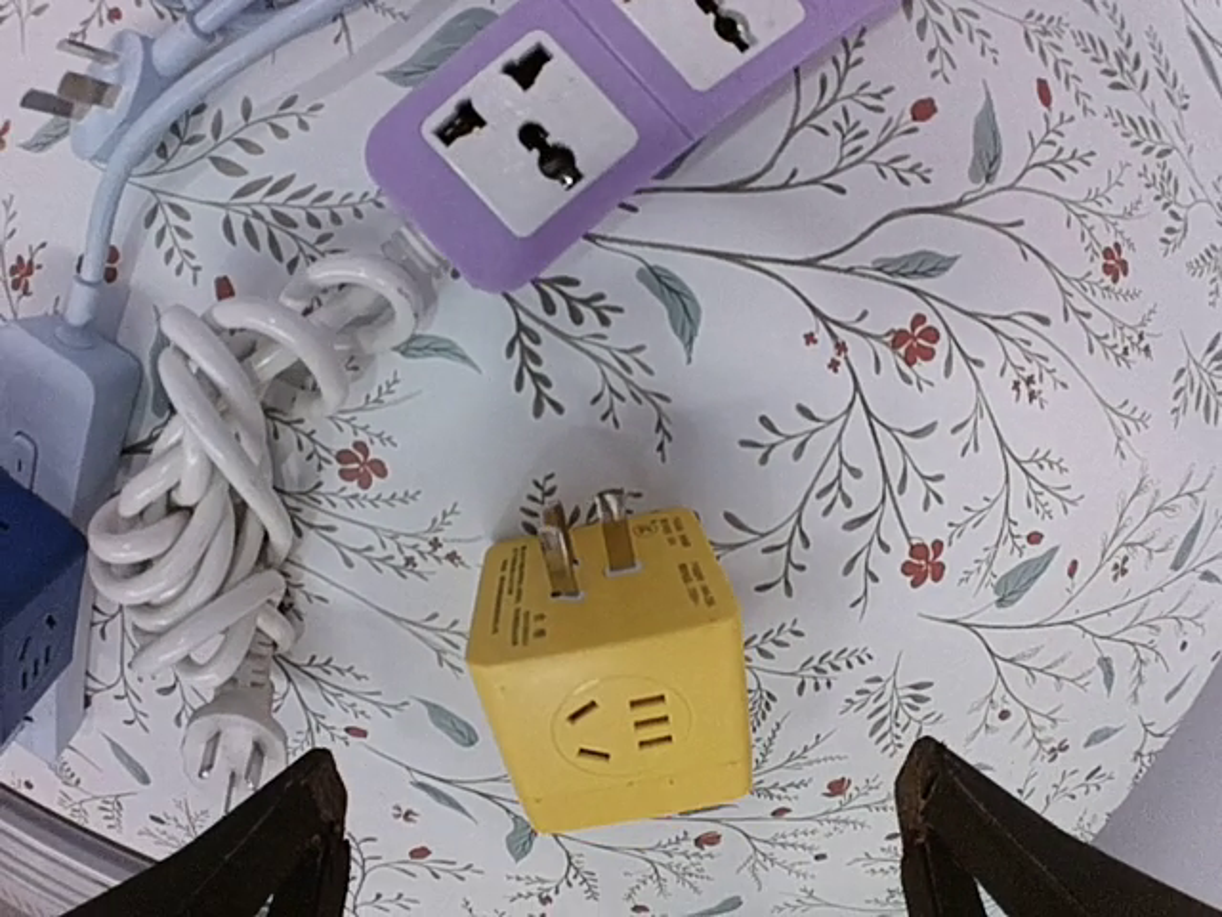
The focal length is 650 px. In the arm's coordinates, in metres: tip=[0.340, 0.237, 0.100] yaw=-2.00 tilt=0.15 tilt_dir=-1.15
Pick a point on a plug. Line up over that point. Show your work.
Plug: pixel (604, 650)
Going straight down, the gripper lands at: (601, 654)
Offset right in the picture ≈ 0.000 m
Offset up in the picture ≈ 0.001 m
Picture right, in the arm's axes = (cos(yaw), sin(yaw)) = (cos(-2.00), sin(-2.00)) = (-0.416, -0.909)
Picture up, in the arm's axes = (-sin(yaw), cos(yaw)) = (0.909, -0.416)
Move = offset right · picture right + offset up · picture up = 0.000 · (-0.416, -0.909) + 0.001 · (0.909, -0.416) = (0.001, 0.000) m
Target = tip + move = (0.340, 0.237) + (0.001, 0.000) = (0.341, 0.237) m
Distance to move = √(0.001² + 0.000²) = 0.001 m
Lined up before moving (within 0.02 m)? 0.001 < 0.02, so yes
